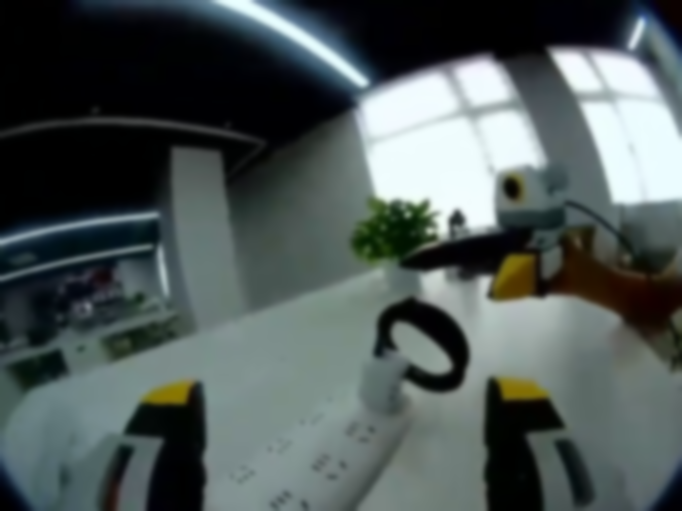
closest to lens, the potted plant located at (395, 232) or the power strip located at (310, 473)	the power strip
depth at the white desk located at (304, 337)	57 cm
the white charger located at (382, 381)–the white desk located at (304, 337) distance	40 cm
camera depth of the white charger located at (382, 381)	19 cm
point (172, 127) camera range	202 cm
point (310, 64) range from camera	194 cm
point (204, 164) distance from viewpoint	258 cm
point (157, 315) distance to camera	205 cm
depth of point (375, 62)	200 cm
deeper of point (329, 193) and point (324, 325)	point (329, 193)
